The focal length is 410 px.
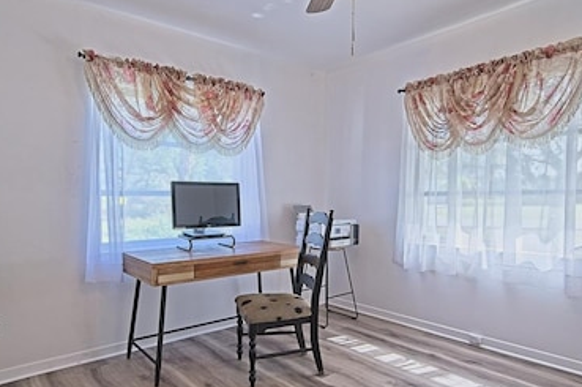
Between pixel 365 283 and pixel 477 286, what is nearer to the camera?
pixel 477 286

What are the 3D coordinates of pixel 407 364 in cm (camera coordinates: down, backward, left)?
(115, -269, -78)

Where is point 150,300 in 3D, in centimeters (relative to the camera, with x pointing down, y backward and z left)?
(82, -303, 106)

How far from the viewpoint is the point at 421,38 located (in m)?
3.46

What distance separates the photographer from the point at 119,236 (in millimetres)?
2818

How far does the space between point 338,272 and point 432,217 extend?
3.96 feet

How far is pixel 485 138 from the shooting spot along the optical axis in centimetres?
294

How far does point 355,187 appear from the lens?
13.1ft

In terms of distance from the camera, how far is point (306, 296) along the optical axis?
13.0ft

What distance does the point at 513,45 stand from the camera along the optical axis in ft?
9.64

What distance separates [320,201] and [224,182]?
4.05 ft

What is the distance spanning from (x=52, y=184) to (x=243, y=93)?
1.60 metres

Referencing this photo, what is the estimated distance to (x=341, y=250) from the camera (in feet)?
13.1

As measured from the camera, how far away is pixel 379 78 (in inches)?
151

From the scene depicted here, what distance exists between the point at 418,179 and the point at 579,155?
3.65 feet

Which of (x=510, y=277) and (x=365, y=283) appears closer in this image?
(x=510, y=277)

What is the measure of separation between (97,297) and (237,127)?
1677mm

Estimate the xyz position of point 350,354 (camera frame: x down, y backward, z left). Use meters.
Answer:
(1.15, -2.85, -0.42)

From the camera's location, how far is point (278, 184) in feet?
12.7

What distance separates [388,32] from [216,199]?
1886 millimetres
